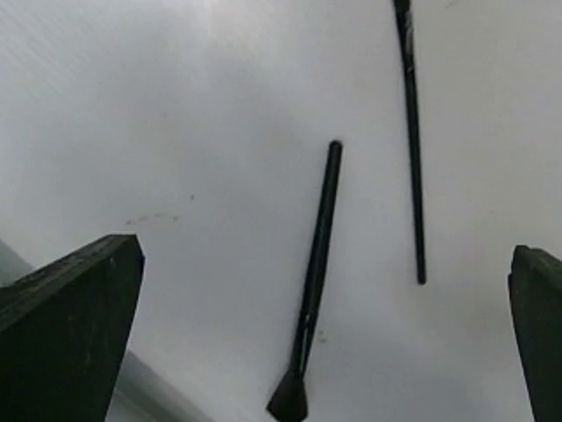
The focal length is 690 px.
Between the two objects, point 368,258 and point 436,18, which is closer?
point 436,18

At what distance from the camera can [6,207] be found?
0.38 meters

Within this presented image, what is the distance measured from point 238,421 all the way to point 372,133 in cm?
19.2

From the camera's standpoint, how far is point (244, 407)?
428 millimetres

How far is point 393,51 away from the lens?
38.5 centimetres

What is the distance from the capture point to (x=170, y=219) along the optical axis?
1.285ft

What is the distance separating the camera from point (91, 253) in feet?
0.45

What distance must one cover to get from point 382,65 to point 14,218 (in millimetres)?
216

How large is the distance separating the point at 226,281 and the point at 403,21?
0.18 m

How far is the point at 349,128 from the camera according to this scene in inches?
15.45

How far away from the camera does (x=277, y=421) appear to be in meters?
0.43

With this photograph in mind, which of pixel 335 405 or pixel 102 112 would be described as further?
pixel 335 405

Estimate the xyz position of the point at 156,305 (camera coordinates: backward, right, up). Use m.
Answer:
(-0.403, -0.070, -0.054)

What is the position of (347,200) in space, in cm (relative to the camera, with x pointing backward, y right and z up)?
(-40.3, 4.0, 0.6)

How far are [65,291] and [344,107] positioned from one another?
11.41 inches

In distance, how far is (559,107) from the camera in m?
0.41
